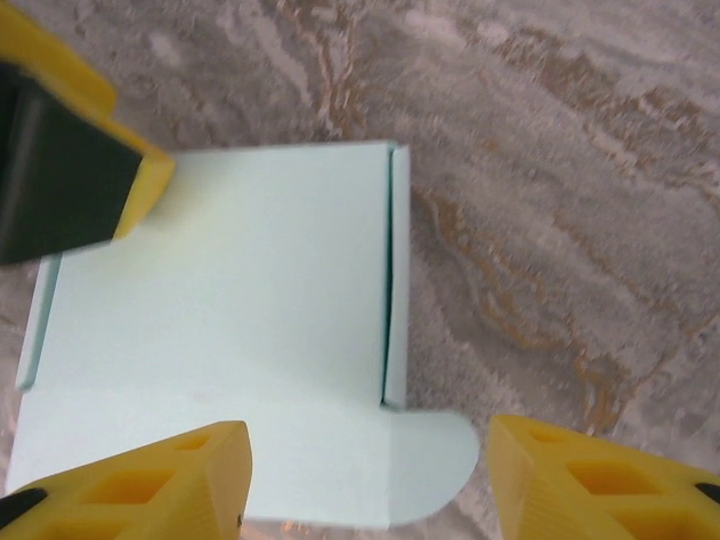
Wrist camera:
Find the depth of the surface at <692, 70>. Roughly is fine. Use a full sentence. The distance from the camera to the surface at <692, 70> comes out to 8 inches.
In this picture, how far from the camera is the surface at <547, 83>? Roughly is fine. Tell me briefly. The depth of the surface at <547, 83> is 9 inches.
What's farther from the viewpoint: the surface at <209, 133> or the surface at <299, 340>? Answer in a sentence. Of the pair the surface at <209, 133> and the surface at <299, 340>, the one farther out is the surface at <209, 133>.
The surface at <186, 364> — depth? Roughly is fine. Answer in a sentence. In camera coordinates, the surface at <186, 364> has a depth of 7 inches.
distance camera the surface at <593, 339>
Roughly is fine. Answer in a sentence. The surface at <593, 339> has a depth from the camera of 7 inches.
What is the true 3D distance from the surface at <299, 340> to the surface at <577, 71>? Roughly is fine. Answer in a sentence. The direct distance between the surface at <299, 340> and the surface at <577, 71> works out to 7 inches.
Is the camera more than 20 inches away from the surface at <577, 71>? No.
